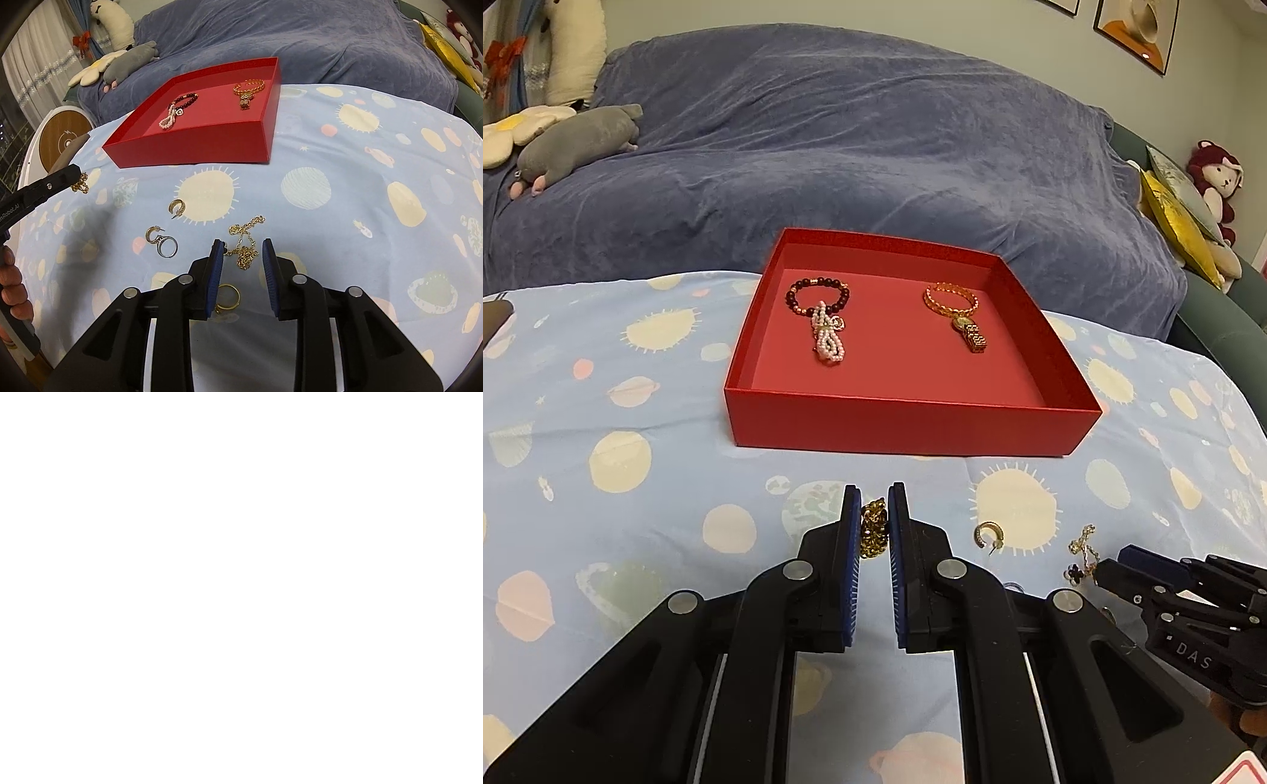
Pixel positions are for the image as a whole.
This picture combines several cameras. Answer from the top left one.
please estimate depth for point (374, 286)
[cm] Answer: 10 cm
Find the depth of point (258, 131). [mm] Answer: 152 mm
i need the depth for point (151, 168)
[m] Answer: 0.23 m
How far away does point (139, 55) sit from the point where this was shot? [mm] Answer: 816 mm
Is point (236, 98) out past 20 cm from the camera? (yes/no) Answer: yes
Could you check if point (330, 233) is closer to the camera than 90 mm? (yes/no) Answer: no
